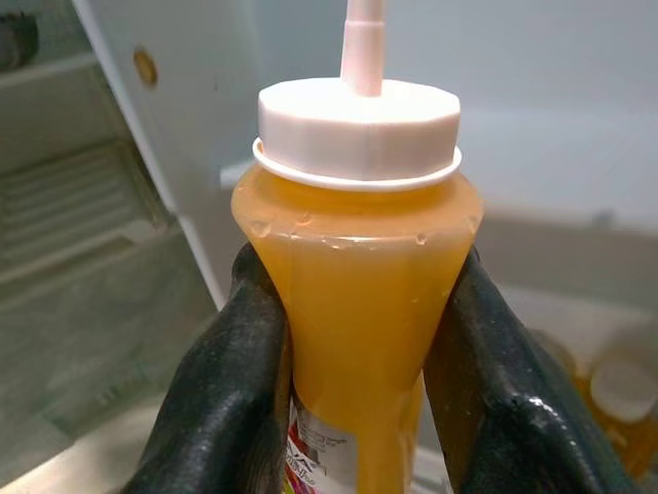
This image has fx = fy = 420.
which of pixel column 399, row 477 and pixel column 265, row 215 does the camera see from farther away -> pixel column 399, row 477
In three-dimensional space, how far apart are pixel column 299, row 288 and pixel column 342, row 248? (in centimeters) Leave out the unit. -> 1
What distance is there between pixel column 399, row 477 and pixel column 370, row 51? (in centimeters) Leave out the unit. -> 9
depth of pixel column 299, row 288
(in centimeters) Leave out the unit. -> 6
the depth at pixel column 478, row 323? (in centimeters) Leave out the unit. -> 6
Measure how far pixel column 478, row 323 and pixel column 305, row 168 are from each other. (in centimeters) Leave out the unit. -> 3
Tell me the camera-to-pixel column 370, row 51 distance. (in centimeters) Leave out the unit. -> 6
